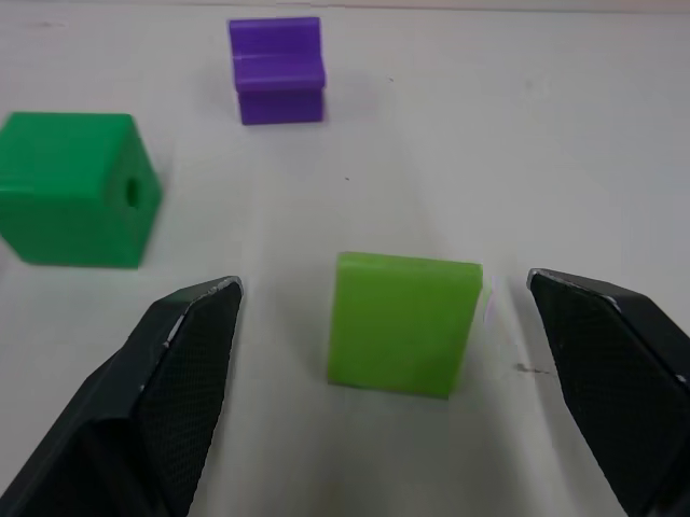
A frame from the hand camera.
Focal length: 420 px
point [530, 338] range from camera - 4.3in
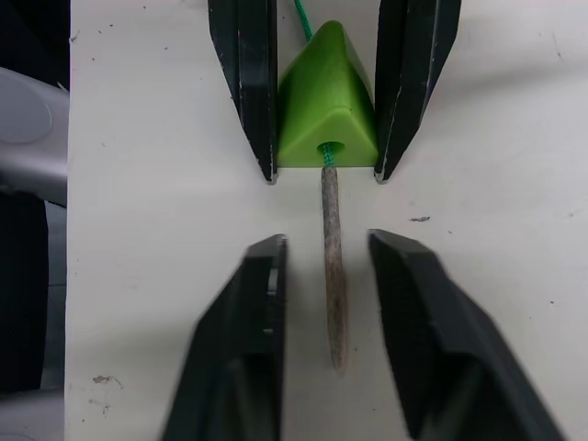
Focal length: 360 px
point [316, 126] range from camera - 3.7in
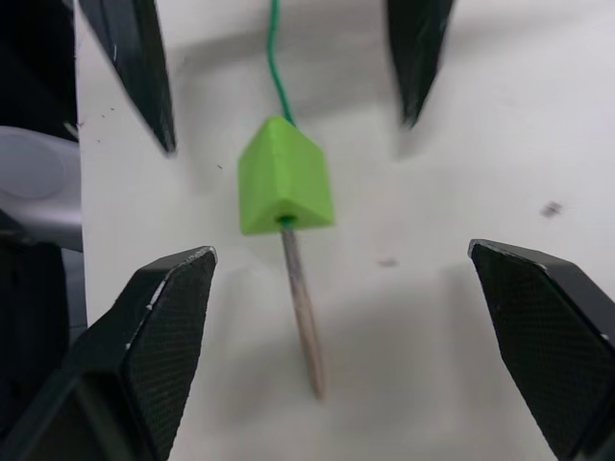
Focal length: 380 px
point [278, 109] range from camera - 6.1in
